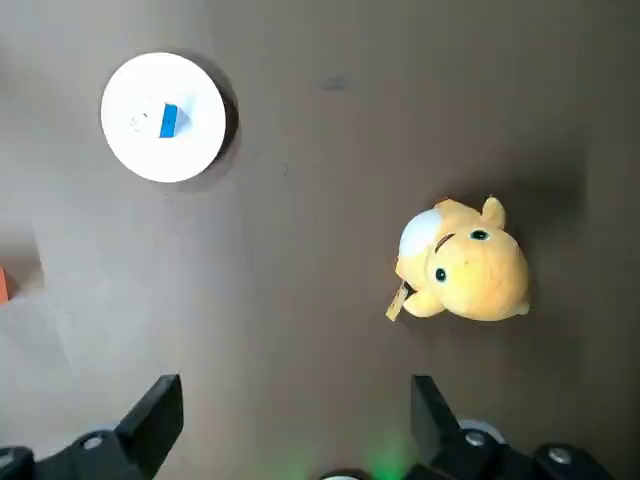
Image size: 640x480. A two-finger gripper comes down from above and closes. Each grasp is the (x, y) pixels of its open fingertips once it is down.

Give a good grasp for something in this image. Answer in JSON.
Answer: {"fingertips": [[151, 142], [160, 94]]}

